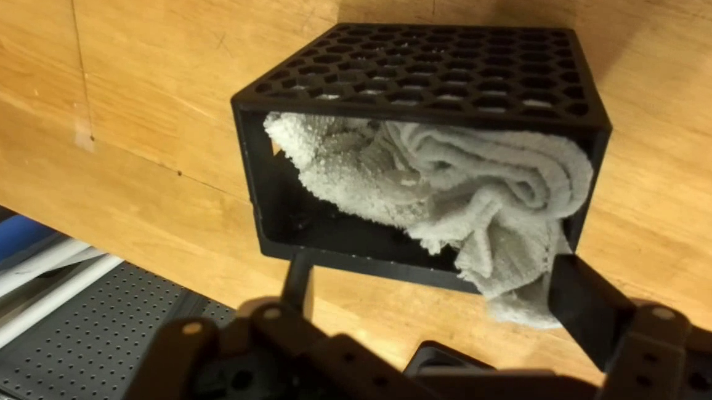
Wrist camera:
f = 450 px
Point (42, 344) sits 0.959 m from the camera.
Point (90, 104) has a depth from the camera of 0.382 m.
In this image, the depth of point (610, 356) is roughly 0.127 m.
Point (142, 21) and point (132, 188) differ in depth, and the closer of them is point (142, 21).
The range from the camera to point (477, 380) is 0.094 m.
